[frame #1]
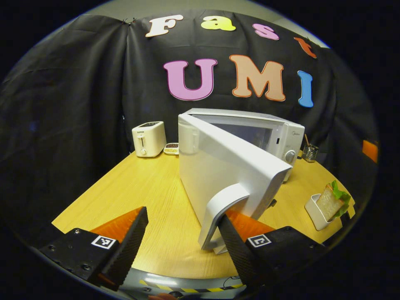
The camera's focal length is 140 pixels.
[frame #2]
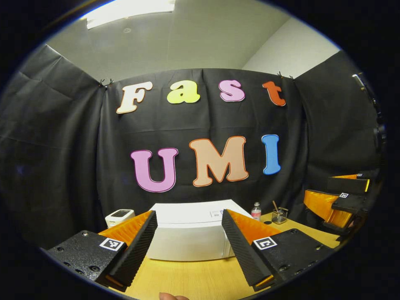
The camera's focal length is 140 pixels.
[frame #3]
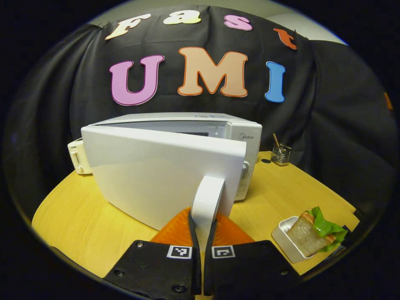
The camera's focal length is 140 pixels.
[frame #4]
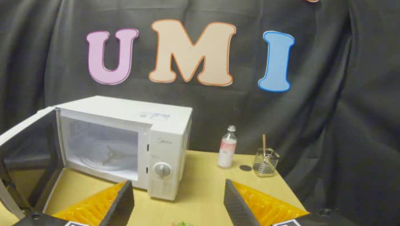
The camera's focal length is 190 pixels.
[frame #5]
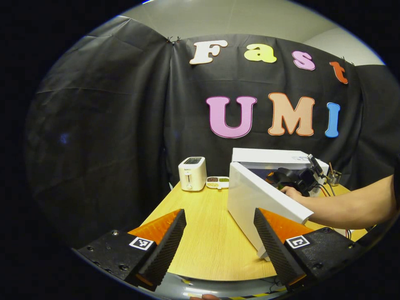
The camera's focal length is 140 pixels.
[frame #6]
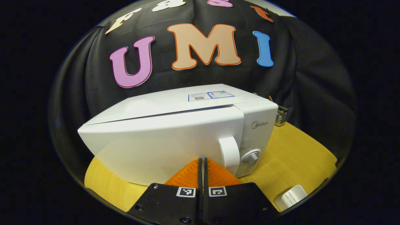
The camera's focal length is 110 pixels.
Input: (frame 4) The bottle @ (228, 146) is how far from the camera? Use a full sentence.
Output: In camera coordinates, the bottle @ (228, 146) has a depth of 71.4 cm.
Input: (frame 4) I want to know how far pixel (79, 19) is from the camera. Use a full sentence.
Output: Relative to the camera, pixel (79, 19) sits at a depth of 65.2 cm.
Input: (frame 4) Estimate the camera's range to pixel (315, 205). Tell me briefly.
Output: The camera is separated from pixel (315, 205) by 79.0 cm.
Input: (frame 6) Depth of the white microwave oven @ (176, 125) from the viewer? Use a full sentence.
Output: The estimated depth of the white microwave oven @ (176, 125) from the camera is 11.1 cm.
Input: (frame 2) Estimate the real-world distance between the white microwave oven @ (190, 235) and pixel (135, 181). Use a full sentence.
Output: Taking depth into account, the white microwave oven @ (190, 235) and pixel (135, 181) are 55.4 cm apart.
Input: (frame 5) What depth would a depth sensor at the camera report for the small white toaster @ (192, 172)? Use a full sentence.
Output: The distance between the lens and the small white toaster @ (192, 172) is 63.7 cm.
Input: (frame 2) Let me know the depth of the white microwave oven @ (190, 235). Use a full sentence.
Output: The white microwave oven @ (190, 235) appears at a camera distance of 34.4 cm.
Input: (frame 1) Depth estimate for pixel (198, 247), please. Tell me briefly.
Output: Judging by eye, pixel (198, 247) is 19.6 cm from the camera.
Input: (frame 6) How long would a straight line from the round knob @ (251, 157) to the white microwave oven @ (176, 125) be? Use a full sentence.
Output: The distance of the round knob @ (251, 157) from the white microwave oven @ (176, 125) is about 15.1 cm.
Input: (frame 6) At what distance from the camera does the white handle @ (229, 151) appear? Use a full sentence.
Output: The white handle @ (229, 151) lies at roughly 11.3 cm from the camera.
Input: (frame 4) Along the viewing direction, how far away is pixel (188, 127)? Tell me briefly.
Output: In camera coordinates, pixel (188, 127) has a depth of 54.0 cm.
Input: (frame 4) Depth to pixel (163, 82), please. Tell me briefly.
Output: The camera is separated from pixel (163, 82) by 79.0 cm.
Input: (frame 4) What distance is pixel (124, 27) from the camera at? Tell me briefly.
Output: The photo places pixel (124, 27) at a depth of 71.7 cm.
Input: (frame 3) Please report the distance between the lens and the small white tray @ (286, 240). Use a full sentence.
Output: The distance between the lens and the small white tray @ (286, 240) is 16.0 cm.
